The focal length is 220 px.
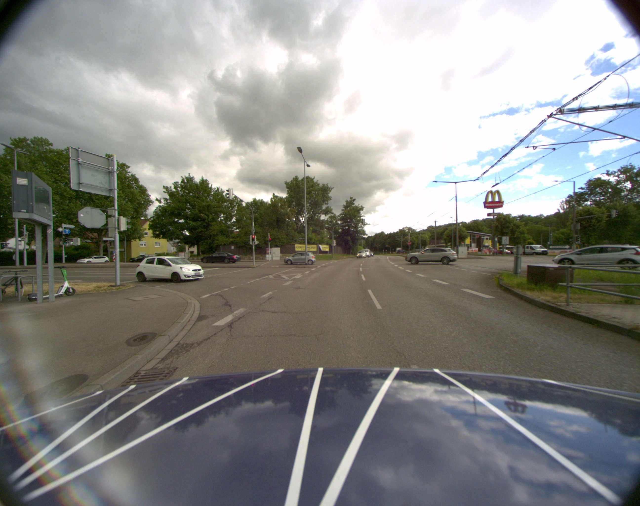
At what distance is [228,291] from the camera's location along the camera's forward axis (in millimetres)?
10172

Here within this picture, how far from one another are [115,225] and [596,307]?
56.0ft

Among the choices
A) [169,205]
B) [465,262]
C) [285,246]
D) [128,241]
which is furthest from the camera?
[128,241]

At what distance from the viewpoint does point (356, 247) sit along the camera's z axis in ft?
183

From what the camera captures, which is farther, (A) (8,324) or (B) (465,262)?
(B) (465,262)

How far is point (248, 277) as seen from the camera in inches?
607

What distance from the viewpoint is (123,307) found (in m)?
7.35

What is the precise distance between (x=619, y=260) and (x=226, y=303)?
76.2 feet

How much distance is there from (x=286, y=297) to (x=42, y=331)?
610cm

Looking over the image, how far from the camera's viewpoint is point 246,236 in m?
35.2

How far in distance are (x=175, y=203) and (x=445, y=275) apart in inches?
1619

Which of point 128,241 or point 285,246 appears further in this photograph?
point 128,241

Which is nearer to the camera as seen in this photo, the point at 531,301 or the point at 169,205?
the point at 531,301

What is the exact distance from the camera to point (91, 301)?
8.31 m

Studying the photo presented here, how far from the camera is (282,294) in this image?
30.0 feet

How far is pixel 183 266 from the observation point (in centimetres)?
1354

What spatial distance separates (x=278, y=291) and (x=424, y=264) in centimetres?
1903

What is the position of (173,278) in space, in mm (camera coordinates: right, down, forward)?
(-8201, 1288, 12472)

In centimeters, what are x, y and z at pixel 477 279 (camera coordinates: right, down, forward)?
(800, 125, 1152)

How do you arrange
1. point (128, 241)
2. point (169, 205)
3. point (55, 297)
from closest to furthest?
point (55, 297) → point (169, 205) → point (128, 241)

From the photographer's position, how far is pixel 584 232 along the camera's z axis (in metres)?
39.1

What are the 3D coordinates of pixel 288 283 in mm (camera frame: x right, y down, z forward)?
(-1820, 1538, 12403)

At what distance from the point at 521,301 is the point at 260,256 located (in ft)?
105
